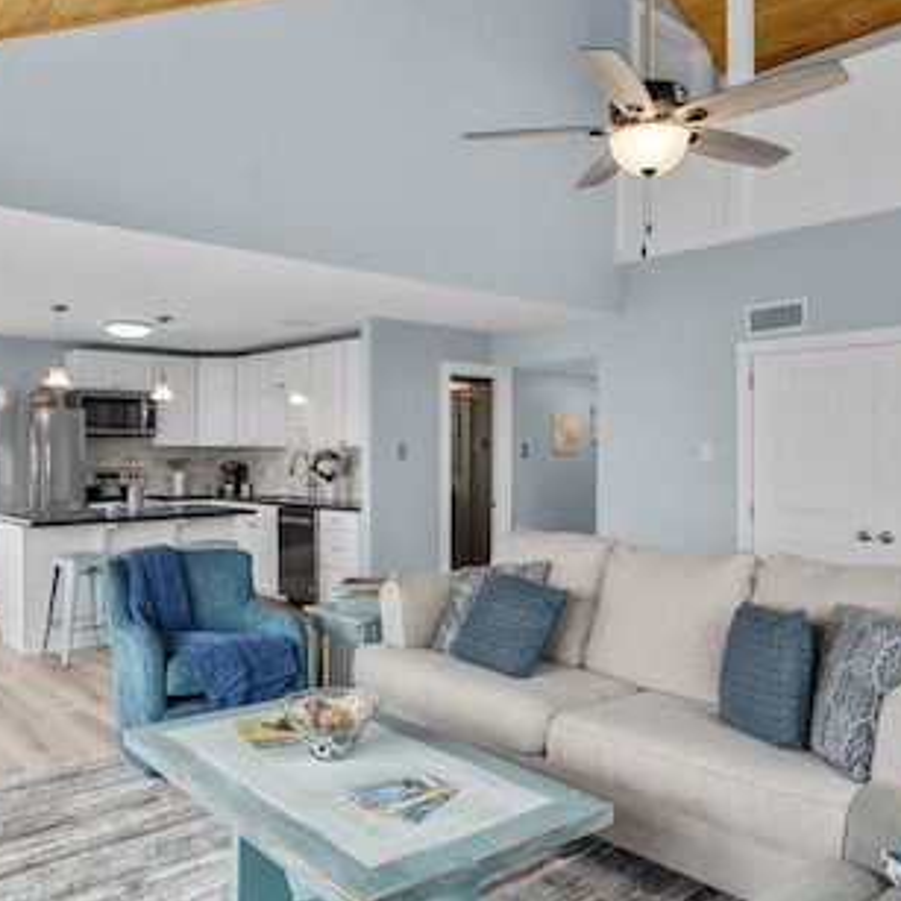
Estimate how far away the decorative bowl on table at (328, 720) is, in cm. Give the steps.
Edges: (282, 709), (376, 709)
Physical size: about 26.3 cm
Size in pixels = 376 - 282 = 94 px
Focal length: about 880 px
Depth = focal length * physical size / size in pixels = 880 * 26.3 / 94 = 246.2 cm
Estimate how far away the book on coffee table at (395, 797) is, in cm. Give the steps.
Edges: (348, 795), (454, 795)
Physical size: about 26.5 cm
Size in pixels = 454 - 348 = 106 px
Depth = focal length * physical size / size in pixels = 880 * 26.5 / 106 = 220.0 cm
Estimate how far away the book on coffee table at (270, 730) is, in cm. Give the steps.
Edges: (232, 721), (300, 741)
Physical size: about 21.2 cm
Size in pixels = sqrt((300 - 232)^2 + (741 - 721)^2) = 71 px
Depth = focal length * physical size / size in pixels = 880 * 21.2 / 71 = 262.8 cm
